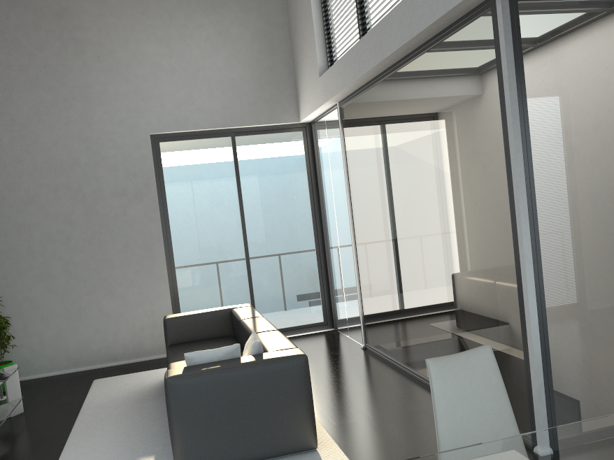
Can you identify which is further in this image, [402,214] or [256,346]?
[402,214]

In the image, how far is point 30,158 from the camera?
283 inches

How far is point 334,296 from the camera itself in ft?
25.9

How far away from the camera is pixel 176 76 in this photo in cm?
755

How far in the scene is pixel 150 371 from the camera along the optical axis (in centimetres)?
684

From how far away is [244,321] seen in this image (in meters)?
5.51

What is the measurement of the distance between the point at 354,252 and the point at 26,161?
3.89 m

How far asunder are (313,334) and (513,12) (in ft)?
16.9

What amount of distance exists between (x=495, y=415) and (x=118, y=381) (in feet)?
16.5

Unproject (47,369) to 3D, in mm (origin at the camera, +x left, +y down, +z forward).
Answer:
(3023, 1625, 7244)

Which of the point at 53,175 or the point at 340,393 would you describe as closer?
the point at 340,393

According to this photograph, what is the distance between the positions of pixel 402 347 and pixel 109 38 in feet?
16.1

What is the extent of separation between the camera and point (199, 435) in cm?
385

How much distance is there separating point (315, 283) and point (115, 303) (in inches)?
98.1

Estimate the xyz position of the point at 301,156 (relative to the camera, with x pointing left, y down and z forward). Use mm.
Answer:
(76, -952, 8037)

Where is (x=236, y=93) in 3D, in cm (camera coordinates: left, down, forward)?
(88, -169, 772)

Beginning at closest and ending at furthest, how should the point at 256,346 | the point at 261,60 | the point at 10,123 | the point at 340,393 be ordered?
the point at 256,346
the point at 340,393
the point at 10,123
the point at 261,60

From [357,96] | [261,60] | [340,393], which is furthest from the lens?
[261,60]

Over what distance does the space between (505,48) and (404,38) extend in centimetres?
111

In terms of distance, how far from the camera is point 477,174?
399 cm

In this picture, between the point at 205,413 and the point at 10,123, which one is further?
the point at 10,123

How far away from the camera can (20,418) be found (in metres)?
5.64

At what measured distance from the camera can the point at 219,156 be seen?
306 inches
